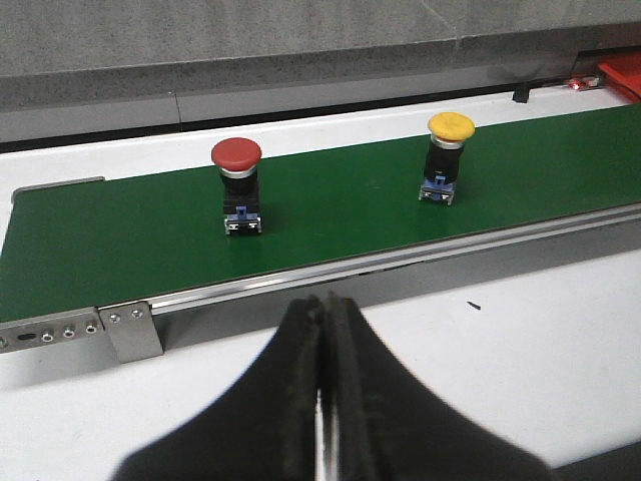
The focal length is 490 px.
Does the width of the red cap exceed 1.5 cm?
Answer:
yes
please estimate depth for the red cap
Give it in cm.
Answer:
about 36.0 cm
